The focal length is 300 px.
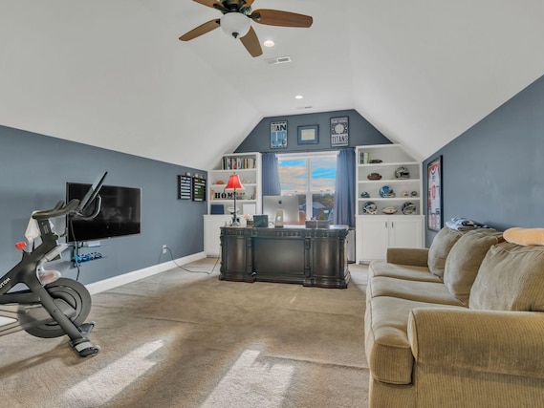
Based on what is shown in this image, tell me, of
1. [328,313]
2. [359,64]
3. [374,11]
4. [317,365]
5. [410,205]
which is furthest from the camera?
[410,205]

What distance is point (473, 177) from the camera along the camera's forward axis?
3109mm

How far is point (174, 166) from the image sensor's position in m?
5.62

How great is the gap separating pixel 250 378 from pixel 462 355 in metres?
1.25

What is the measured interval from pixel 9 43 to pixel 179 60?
5.39ft

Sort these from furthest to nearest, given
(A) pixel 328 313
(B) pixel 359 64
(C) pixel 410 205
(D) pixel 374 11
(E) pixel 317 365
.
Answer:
1. (C) pixel 410 205
2. (B) pixel 359 64
3. (A) pixel 328 313
4. (D) pixel 374 11
5. (E) pixel 317 365

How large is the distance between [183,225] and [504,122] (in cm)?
506

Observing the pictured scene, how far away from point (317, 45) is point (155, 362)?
3.61m

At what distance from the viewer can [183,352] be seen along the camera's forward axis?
229cm

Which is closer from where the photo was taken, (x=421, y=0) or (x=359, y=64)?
(x=421, y=0)

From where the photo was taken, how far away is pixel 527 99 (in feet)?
6.91

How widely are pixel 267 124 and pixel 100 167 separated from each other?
3616mm

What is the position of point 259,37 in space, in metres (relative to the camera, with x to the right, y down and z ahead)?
(-0.14, -1.86, 3.39)

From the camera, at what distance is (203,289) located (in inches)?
158

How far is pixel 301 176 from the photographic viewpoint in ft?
21.7

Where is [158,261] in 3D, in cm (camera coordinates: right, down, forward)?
(-193, 97, 514)

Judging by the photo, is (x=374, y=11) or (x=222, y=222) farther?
(x=222, y=222)

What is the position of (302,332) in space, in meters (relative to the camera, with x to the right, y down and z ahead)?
(0.27, 1.12, 2.64)

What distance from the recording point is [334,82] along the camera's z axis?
474cm

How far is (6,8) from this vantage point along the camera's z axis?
2191 millimetres

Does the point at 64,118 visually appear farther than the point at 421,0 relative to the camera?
Yes

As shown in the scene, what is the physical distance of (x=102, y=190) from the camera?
3731mm

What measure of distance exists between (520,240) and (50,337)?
340 cm
